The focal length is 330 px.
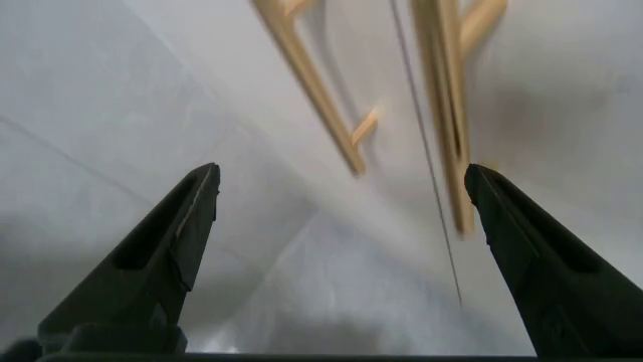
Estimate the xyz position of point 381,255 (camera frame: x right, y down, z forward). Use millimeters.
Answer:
(141, 178, 770)

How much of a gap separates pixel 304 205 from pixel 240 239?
180mm

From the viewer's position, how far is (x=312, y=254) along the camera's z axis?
2.742 ft

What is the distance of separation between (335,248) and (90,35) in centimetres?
62.7

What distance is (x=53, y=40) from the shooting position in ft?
1.320

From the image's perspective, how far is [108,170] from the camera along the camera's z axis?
19.87 inches

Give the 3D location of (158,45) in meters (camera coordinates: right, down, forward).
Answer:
(-0.234, -0.193, 0.477)

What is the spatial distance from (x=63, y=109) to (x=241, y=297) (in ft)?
1.850

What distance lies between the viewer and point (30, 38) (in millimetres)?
388

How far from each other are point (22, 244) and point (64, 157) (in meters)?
0.143

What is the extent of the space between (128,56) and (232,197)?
0.313 metres

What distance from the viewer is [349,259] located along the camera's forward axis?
2.594ft

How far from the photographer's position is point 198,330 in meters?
0.778

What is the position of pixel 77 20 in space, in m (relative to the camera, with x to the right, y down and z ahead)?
(-0.300, -0.196, 0.407)

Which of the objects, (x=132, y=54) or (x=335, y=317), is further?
(x=335, y=317)

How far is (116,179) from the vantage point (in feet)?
1.698

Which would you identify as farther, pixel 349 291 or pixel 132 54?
pixel 349 291

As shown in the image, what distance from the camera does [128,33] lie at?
0.447m

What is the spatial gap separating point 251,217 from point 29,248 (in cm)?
37.2

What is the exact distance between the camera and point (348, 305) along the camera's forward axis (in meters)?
0.741

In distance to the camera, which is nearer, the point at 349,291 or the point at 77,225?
the point at 77,225
